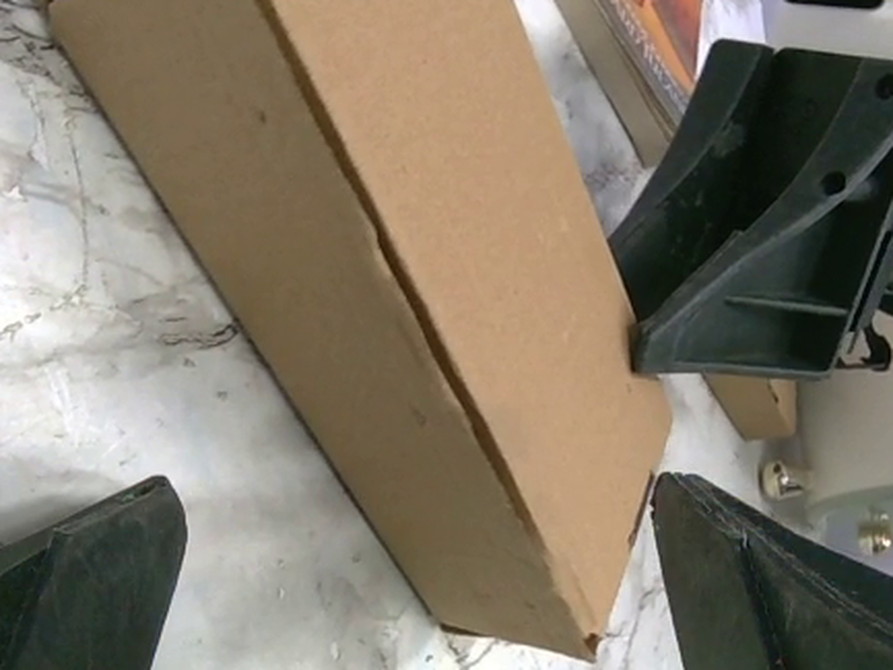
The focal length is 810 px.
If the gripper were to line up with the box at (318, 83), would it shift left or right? Left.
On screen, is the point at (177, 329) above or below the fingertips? Above.
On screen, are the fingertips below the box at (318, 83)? Yes.
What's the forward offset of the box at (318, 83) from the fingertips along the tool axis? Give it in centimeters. 4.4 centimeters.
